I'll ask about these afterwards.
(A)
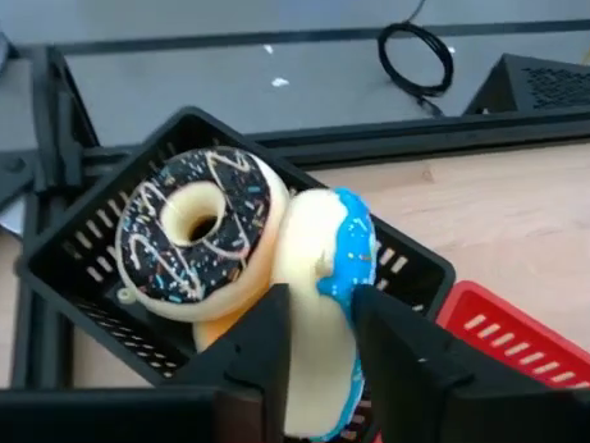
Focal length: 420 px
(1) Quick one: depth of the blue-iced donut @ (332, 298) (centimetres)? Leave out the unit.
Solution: 11.2
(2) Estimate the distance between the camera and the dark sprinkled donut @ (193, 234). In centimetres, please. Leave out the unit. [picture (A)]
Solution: 18.9
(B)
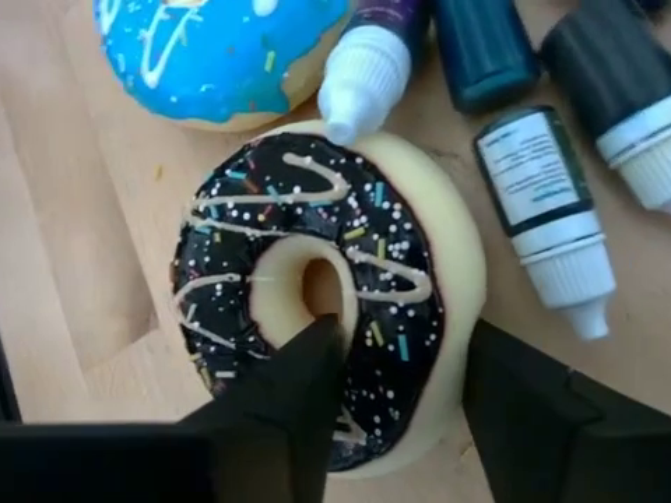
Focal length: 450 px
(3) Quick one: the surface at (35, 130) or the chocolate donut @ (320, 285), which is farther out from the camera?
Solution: surface at (35, 130)
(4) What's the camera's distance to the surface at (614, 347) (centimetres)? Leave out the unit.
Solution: 9.7
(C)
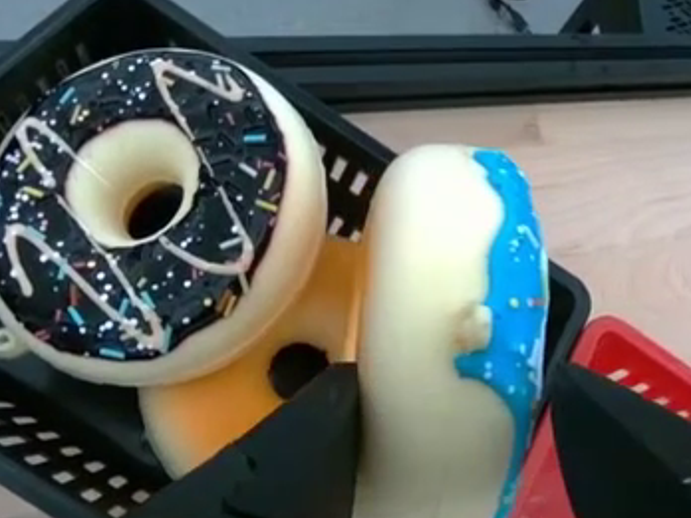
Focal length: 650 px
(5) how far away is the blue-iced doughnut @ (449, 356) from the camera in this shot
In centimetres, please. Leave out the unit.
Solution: 9.0
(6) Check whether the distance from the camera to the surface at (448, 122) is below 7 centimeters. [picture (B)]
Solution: nope
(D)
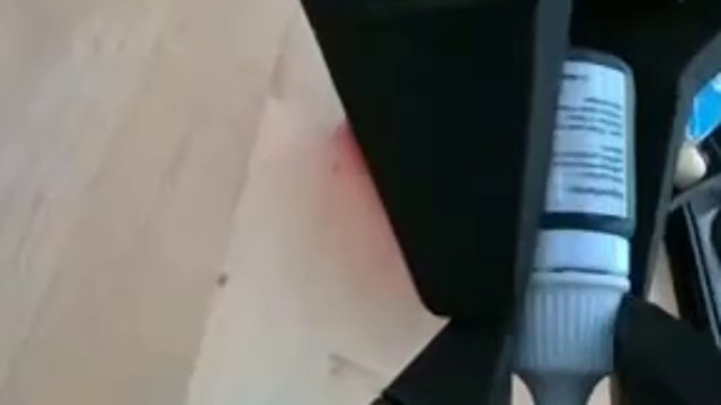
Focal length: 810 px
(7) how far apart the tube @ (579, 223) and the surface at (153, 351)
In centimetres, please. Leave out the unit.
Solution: 17.4
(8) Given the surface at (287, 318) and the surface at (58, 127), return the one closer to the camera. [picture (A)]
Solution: surface at (287, 318)
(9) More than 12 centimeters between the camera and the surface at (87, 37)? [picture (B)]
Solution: yep
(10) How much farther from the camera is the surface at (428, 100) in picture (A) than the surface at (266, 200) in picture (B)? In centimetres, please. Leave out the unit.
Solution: 143.7
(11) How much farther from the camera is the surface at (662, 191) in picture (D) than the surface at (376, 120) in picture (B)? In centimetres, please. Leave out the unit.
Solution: 5.7
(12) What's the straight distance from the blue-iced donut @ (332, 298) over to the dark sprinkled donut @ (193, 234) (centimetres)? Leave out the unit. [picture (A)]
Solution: 9.7
